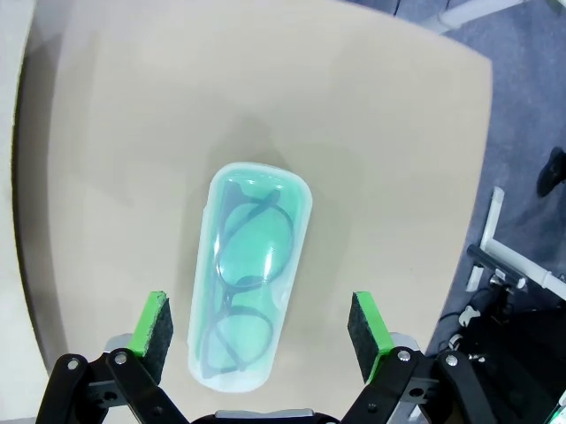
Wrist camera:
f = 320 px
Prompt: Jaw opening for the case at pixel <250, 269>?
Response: About 6.3 cm

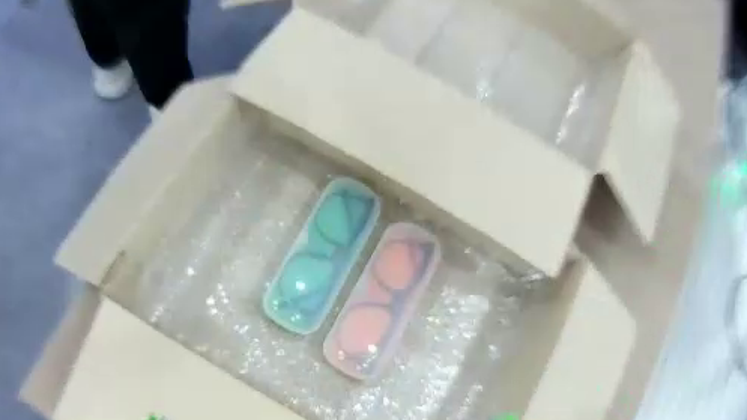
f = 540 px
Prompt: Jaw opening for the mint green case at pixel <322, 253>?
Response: About 6.2 cm

